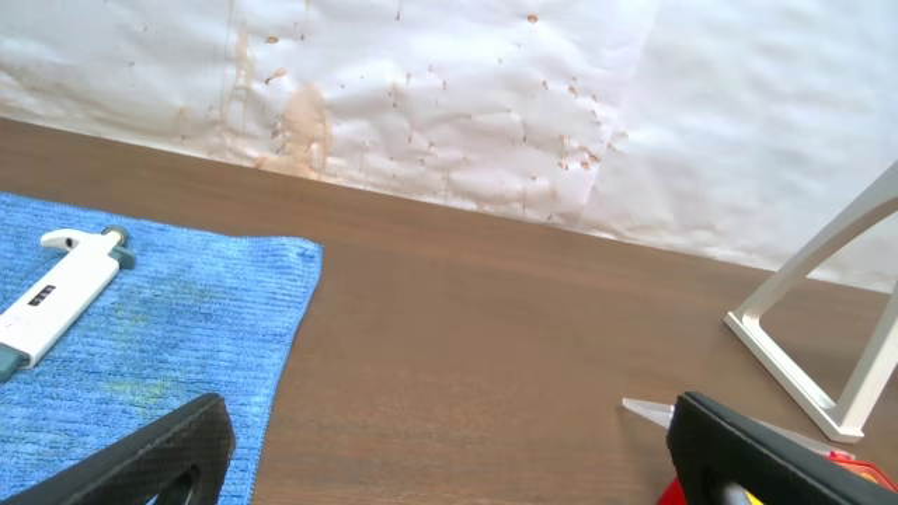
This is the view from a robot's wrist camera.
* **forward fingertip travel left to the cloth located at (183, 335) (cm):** 17.3
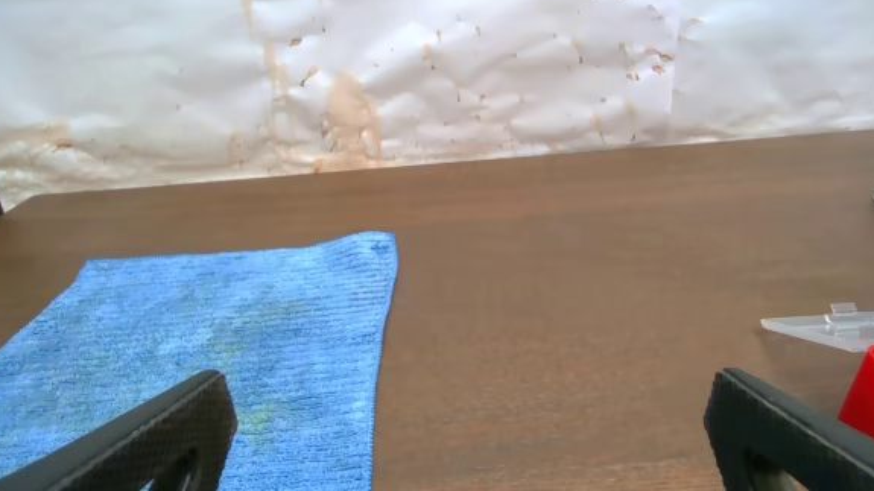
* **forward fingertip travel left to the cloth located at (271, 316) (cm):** 22.3
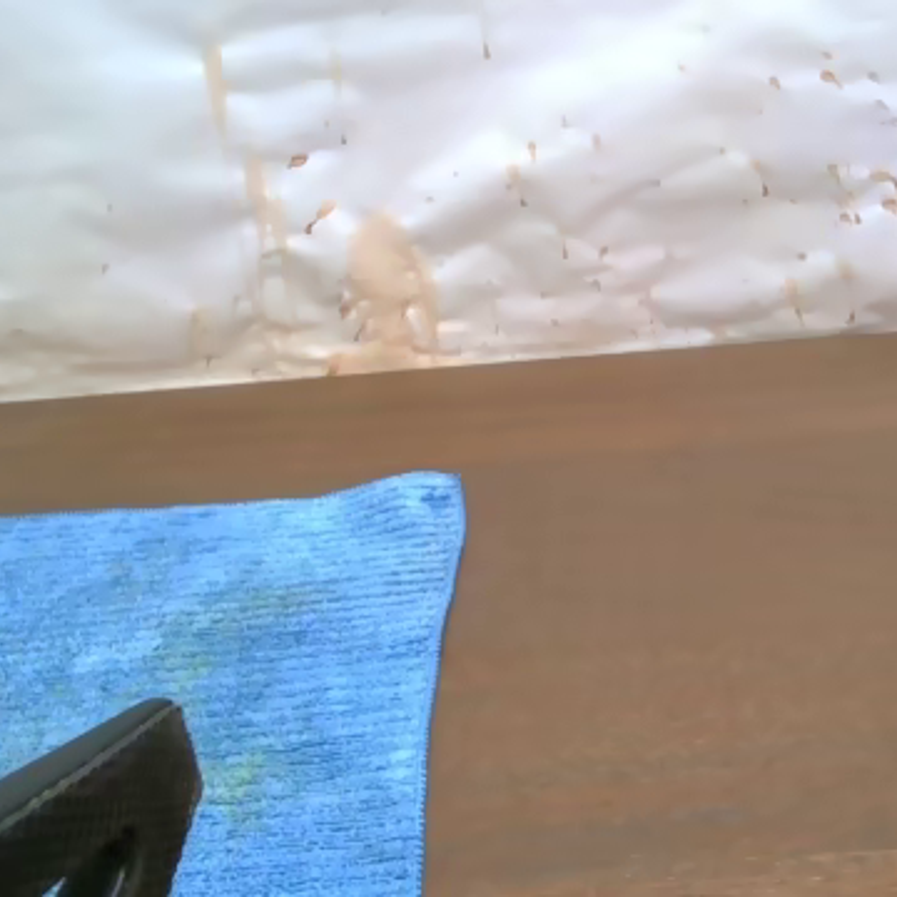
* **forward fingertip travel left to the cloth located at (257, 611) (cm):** 22.2
